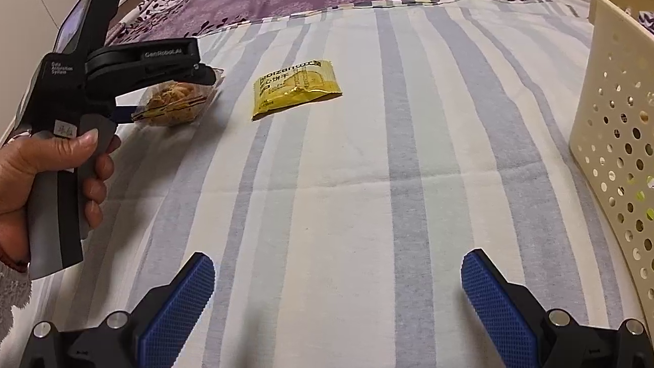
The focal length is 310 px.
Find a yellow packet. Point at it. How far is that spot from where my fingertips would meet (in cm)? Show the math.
Where the fingertips would meet: pixel (340, 250), depth ≈ 12.9 cm
Yellow packet: pixel (306, 82), depth ≈ 24.5 cm
Ahead = object depth − fingertip depth = 24.5 − 12.9 = 11.6 cm
Right of the fingertips ≈ -2.6 cm
Down from the fingertips ≈ -10.4 cm
Total distance = √(ahead² + right² + down²) = √(11.6² + (-2.6)² + (-10.4)²) = 15.8 cm
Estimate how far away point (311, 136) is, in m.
0.216
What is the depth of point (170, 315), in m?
0.073
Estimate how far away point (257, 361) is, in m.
0.125
